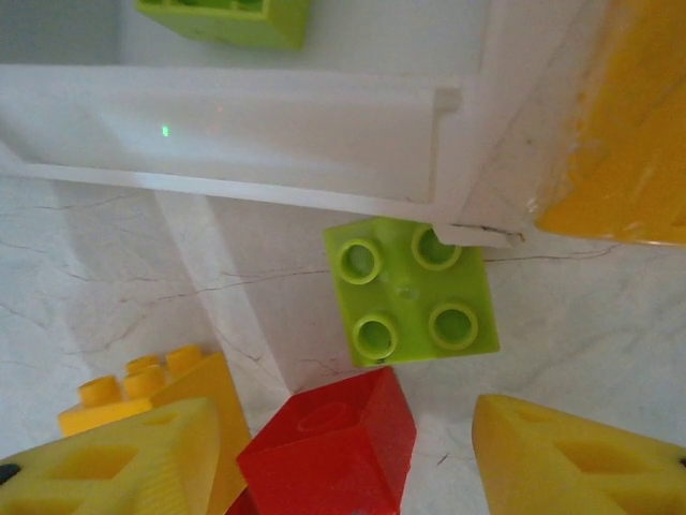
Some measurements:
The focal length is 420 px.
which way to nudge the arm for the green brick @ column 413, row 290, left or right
Should be right.
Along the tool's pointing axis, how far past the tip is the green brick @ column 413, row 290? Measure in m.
Approx. 0.006 m.
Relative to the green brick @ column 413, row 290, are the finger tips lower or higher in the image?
In the image, the finger tips appear lower than the green brick @ column 413, row 290.
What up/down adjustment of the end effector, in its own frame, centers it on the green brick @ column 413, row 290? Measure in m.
Shift 0.029 m up.
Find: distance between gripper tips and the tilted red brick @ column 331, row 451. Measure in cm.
The gap is 0.9 cm.
